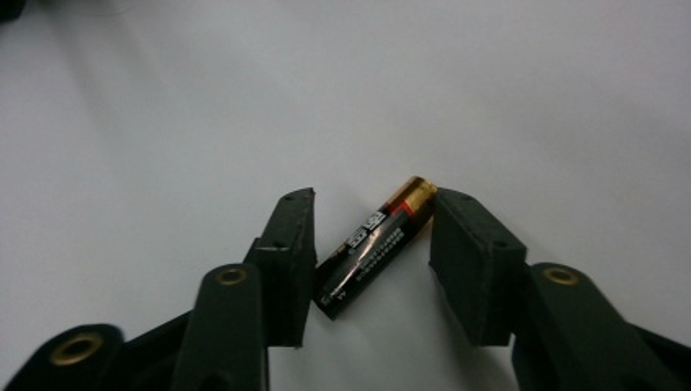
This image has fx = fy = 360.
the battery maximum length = 46 mm.
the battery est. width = 13 mm.
